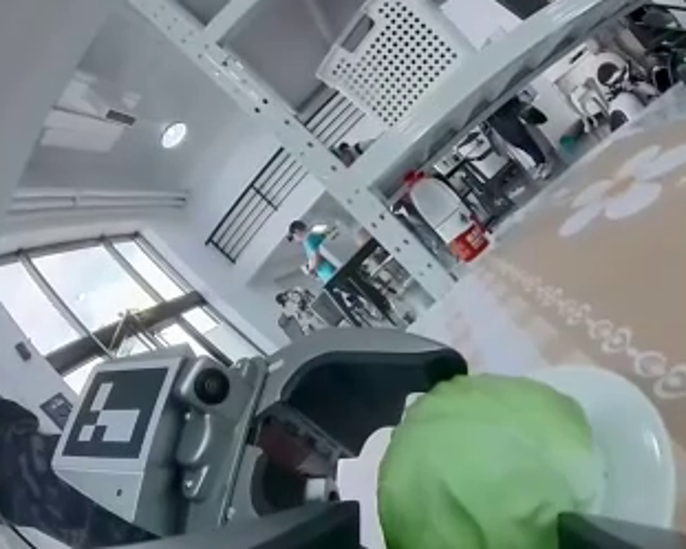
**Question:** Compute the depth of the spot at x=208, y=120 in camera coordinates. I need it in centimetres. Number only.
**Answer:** 661

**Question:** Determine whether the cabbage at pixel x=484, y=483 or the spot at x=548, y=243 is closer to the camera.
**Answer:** cabbage at pixel x=484, y=483

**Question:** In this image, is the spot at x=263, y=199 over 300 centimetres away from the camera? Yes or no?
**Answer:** yes

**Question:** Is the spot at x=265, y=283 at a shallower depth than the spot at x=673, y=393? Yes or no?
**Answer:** no

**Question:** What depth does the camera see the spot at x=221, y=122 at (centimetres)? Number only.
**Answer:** 666

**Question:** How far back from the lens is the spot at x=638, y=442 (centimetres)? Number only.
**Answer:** 8

